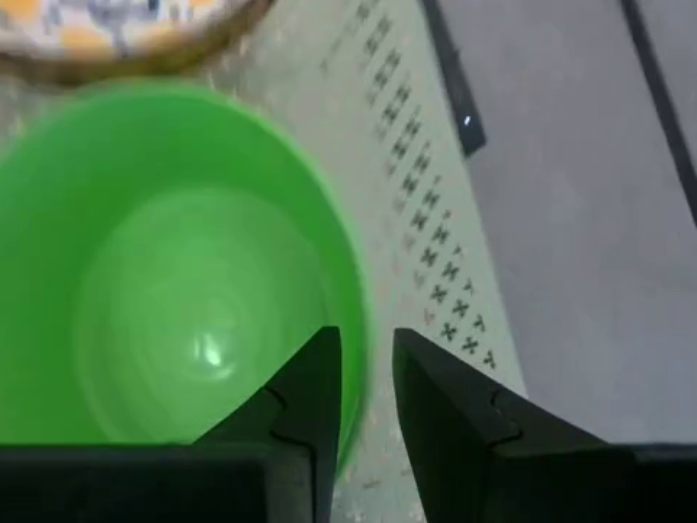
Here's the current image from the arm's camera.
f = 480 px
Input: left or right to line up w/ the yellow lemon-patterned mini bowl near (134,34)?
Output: left
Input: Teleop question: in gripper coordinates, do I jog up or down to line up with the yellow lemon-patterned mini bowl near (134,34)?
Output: up
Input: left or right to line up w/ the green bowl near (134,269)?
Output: left
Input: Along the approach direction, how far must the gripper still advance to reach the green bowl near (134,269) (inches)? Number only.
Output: 2.3
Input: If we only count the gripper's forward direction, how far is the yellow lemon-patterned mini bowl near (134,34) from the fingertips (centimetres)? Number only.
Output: 7.2
